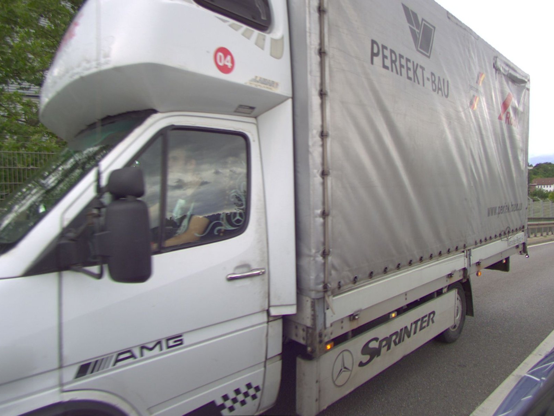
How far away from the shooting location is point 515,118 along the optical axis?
460cm

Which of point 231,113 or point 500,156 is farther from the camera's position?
point 500,156

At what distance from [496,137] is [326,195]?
3.18 metres

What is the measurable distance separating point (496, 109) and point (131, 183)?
13.8 feet

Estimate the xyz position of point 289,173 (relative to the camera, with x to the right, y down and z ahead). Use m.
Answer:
(0.07, -0.20, 2.11)

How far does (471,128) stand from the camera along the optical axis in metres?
3.56

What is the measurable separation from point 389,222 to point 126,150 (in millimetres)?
2301

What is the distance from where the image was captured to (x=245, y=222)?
220cm

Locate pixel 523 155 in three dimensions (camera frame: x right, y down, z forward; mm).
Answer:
(3455, -716, 5009)

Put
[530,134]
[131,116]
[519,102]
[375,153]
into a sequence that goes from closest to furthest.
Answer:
1. [131,116]
2. [375,153]
3. [519,102]
4. [530,134]

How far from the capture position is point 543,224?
767 inches

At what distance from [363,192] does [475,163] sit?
218cm

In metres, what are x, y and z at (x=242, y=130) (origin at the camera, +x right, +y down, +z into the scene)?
(-0.21, -0.44, 2.02)

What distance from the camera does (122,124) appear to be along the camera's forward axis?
2156mm

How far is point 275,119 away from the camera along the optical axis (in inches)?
83.2

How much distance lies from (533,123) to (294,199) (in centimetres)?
495

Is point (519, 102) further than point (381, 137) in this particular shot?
Yes

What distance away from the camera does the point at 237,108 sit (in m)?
1.87

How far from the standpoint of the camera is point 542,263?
986 centimetres

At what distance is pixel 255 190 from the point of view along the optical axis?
2.28 metres

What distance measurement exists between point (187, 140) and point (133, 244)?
1909 mm

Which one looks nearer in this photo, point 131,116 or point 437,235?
point 131,116

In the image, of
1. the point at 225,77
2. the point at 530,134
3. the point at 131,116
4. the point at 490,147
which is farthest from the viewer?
the point at 530,134
